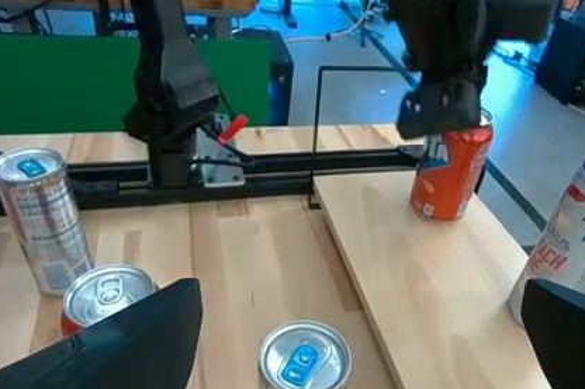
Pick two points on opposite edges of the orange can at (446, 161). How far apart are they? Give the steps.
True size ≈ 6.7 cm
Edge pixels: (424, 154), (481, 172)
Size in the image = √((481 − 424)² + (172 − 154)²) = 60 px
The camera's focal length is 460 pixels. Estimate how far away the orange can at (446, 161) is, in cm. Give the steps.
Distance = focal length × true size / size in the image = 460 × 6.7 / 60 = 51.4 cm
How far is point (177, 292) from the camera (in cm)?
9.6
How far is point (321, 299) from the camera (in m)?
0.470
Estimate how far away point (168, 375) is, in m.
0.088
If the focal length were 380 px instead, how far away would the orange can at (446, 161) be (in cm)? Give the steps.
Distance = focal length × true size / size in the image = 380 × 6.7 / 60 = 42.4 cm
